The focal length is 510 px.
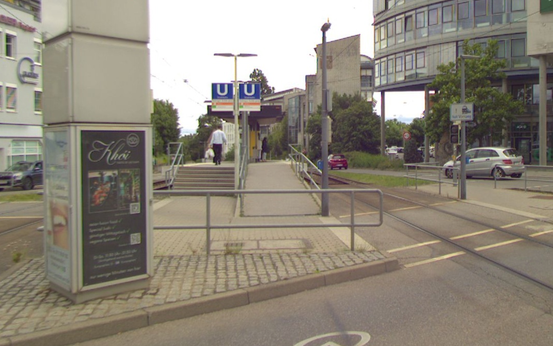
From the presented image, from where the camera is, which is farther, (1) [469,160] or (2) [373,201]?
(1) [469,160]

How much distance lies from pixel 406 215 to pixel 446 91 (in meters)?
28.8

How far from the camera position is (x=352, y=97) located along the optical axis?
66327 mm

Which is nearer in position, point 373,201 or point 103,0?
point 103,0

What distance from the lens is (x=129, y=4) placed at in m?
4.84

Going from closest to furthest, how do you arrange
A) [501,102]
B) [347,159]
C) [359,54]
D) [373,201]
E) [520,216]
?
[520,216], [373,201], [501,102], [347,159], [359,54]

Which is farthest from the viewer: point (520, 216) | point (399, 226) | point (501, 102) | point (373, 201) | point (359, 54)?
point (359, 54)

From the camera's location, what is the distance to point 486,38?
3946 centimetres

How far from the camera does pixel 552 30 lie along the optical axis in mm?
28621

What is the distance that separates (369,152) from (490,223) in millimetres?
41951

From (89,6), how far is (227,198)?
11.7m

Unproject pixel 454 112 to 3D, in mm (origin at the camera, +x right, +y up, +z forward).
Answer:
(5280, 1719, 14734)

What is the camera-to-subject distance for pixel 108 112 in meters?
4.78

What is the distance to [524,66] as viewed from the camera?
37.9 m

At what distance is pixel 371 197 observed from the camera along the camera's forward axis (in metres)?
15.7

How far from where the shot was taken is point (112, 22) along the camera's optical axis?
4.76 m

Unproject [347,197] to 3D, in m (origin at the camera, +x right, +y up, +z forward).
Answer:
(2.22, -0.71, 15.76)

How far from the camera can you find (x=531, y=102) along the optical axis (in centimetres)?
4027

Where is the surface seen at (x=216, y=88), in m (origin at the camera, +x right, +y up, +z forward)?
(-1.96, 2.71, 17.17)

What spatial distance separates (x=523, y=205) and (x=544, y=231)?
3999mm

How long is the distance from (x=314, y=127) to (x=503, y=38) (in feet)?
116

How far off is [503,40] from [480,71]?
7.44 m

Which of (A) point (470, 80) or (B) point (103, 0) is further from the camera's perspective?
(A) point (470, 80)
